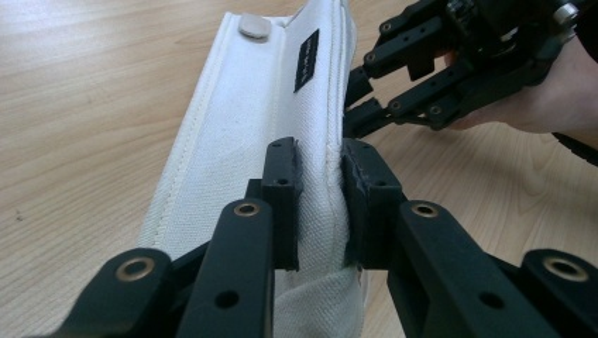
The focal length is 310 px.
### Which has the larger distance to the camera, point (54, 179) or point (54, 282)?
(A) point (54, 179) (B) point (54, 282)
(A)

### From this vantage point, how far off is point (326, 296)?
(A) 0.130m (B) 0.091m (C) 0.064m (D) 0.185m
(B)

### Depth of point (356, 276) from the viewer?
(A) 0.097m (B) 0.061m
(A)

